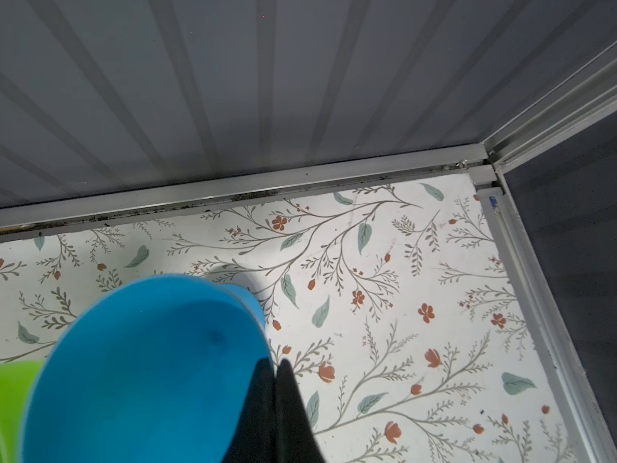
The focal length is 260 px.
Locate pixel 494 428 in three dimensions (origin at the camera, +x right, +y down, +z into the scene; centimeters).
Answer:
(17.0, 17.1, 27.0)

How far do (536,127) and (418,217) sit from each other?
0.546 ft

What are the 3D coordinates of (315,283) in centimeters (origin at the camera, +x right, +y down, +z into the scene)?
(0.5, 5.1, 27.6)

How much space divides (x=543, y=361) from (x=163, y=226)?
42.3 centimetres

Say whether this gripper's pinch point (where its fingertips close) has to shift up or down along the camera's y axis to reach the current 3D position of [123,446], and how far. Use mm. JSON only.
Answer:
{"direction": "down", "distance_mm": 30}

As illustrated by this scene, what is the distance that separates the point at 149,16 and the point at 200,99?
0.06 meters

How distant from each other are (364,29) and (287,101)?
7.3cm

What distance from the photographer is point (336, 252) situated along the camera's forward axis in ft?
0.94

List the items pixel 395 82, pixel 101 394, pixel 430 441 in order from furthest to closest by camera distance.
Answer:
pixel 430 441
pixel 395 82
pixel 101 394

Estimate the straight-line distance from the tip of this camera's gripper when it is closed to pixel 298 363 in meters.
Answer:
0.17

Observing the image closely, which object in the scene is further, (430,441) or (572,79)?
(572,79)

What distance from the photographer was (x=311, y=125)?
256 millimetres

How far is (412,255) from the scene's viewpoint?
300mm

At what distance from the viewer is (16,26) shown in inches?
4.52

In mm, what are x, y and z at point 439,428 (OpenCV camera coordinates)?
(118, 170, 262)

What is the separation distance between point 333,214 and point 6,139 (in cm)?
30.0

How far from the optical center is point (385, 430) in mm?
254

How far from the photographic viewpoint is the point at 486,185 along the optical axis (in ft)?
1.22

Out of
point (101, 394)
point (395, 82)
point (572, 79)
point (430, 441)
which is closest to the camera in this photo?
point (101, 394)

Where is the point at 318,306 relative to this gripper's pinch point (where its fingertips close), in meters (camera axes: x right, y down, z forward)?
(0.022, 0.023, 0.176)

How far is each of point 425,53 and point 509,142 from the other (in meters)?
0.23

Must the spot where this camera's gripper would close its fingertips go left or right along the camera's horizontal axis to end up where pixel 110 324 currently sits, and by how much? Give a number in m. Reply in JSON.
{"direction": "left", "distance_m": 0.064}

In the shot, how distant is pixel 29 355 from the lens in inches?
8.43

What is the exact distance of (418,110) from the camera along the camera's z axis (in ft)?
0.91

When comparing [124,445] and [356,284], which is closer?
[124,445]

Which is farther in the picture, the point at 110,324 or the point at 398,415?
the point at 398,415

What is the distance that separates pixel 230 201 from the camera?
0.994ft
